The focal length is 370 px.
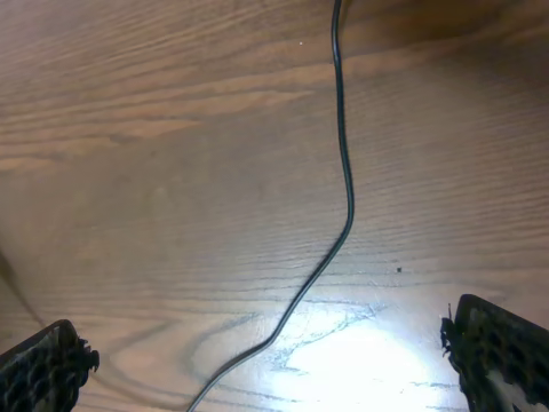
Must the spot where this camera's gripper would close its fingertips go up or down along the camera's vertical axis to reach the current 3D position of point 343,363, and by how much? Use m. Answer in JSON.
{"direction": "down", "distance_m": 0.097}

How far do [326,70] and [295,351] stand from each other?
0.240 meters

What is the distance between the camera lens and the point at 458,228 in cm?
28.7

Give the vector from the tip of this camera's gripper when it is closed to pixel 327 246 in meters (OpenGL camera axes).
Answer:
(0.050, 0.000, -0.219)

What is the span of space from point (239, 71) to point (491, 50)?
0.641 ft

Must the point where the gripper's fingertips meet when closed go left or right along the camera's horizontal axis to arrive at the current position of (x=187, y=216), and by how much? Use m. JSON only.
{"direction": "left", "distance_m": 0.077}

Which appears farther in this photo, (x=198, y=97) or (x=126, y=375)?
(x=126, y=375)

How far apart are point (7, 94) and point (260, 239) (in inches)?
13.36

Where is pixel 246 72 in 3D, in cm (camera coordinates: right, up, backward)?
(-2.5, 11.8, -32.6)

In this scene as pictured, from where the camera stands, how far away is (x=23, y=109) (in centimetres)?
39.6

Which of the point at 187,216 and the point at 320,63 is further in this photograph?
the point at 187,216

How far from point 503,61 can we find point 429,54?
0.050 m

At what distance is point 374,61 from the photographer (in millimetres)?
298

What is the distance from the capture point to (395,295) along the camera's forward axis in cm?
30.1

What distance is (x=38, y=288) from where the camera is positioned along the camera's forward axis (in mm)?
401

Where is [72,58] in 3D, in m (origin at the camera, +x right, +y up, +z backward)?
(-0.213, 0.155, -0.375)

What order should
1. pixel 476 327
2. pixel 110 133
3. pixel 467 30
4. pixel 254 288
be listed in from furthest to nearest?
1. pixel 110 133
2. pixel 254 288
3. pixel 467 30
4. pixel 476 327

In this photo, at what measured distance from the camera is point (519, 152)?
0.274m

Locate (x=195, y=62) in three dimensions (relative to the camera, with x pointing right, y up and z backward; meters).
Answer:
(-0.074, 0.133, -0.339)

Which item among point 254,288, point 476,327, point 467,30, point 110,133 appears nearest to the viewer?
point 476,327

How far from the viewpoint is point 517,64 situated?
0.273 metres

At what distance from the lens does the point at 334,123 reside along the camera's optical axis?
308mm

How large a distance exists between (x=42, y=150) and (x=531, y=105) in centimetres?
45.2

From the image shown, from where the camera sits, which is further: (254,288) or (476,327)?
(254,288)

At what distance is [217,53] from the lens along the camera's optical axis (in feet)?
1.091

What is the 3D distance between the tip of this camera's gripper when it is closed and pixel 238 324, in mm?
255

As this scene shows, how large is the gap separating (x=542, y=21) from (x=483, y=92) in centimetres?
5.8
